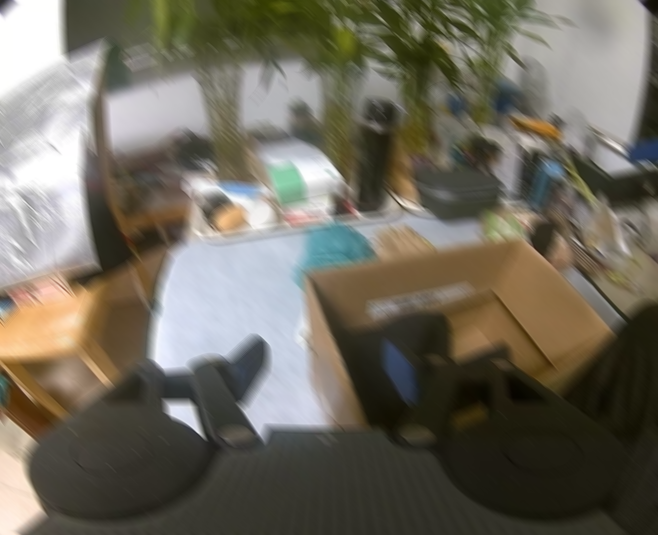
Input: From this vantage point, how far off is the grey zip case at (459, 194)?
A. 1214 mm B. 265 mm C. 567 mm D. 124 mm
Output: C
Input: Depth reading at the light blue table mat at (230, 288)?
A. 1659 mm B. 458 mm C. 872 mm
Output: B
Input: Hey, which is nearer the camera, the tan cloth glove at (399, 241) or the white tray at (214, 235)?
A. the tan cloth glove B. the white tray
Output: A
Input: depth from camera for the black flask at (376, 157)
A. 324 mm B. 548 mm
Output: B
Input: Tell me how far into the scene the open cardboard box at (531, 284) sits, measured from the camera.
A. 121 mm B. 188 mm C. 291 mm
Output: C
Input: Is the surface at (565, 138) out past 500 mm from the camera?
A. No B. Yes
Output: B
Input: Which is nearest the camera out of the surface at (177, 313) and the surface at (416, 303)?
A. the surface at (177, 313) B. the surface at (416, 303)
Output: B
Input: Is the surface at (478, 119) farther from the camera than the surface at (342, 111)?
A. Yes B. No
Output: A
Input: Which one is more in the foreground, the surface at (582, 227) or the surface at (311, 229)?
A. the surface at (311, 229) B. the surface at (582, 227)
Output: A
